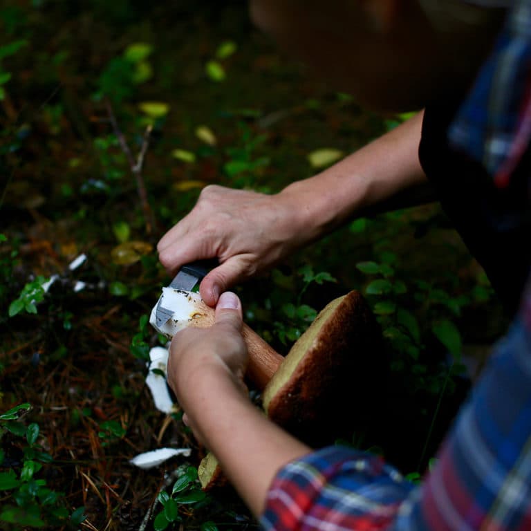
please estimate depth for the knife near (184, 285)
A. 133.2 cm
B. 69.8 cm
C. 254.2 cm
B
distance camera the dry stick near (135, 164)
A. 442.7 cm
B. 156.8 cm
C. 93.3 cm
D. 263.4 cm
C
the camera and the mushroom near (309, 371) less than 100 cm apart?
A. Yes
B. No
A
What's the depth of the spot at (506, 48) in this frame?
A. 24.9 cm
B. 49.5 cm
B
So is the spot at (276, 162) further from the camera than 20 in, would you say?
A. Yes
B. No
A
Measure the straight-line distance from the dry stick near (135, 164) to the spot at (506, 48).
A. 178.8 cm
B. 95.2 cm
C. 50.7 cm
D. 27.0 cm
C
